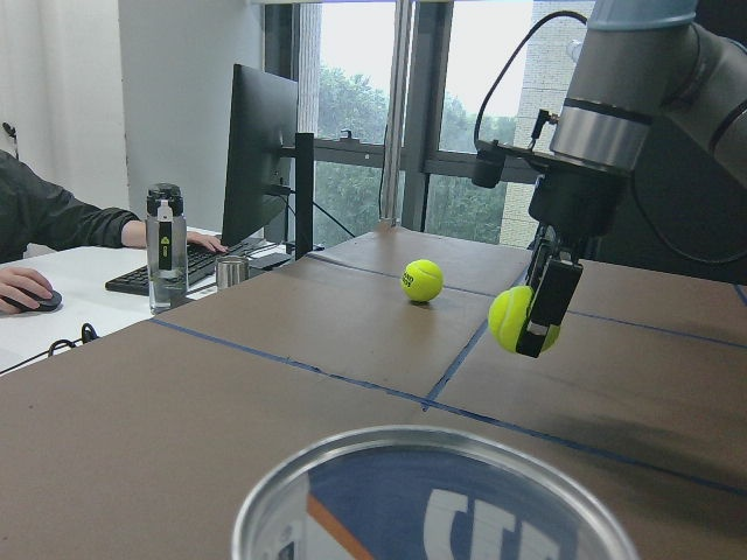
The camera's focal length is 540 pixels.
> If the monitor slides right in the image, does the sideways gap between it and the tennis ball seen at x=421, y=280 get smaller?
yes
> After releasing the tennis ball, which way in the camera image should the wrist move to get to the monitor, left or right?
left
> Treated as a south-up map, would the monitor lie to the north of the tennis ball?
no
